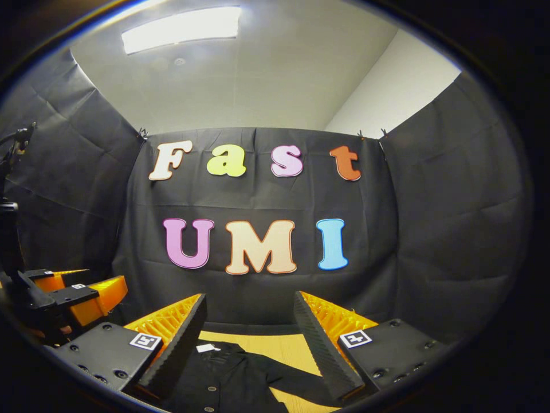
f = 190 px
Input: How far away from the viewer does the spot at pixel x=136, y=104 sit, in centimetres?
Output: Around 163.4 centimetres.
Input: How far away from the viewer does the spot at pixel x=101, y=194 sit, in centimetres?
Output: Around 71.2 centimetres.
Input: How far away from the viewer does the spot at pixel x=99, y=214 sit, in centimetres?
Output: Around 69.7 centimetres.
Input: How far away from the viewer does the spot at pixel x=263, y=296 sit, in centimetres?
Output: Around 83.7 centimetres.
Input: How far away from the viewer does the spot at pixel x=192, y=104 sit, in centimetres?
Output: Around 197.6 centimetres.
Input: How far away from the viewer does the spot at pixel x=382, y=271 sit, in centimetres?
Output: Around 92.0 centimetres.
